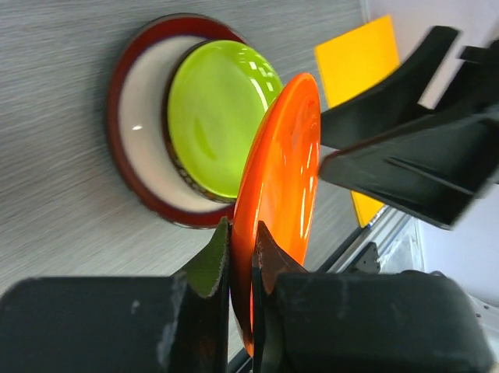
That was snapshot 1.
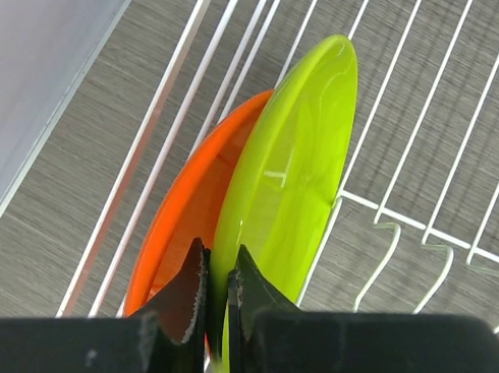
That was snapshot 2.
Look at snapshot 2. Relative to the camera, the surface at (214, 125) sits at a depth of 26.6 centimeters.
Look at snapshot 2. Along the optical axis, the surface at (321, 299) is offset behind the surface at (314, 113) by 6.9 centimeters.
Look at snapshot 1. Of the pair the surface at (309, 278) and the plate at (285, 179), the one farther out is the plate at (285, 179).
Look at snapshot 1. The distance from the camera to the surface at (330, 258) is 48.8 centimeters.
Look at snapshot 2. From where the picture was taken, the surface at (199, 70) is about 26.7 centimeters away.
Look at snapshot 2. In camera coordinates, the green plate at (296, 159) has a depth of 19.9 centimeters.
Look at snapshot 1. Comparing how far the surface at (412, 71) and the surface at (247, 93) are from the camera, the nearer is the surface at (412, 71).
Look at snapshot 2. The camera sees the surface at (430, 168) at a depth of 27.0 centimeters.
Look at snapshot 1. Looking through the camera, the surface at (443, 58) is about 20.5 centimeters away.
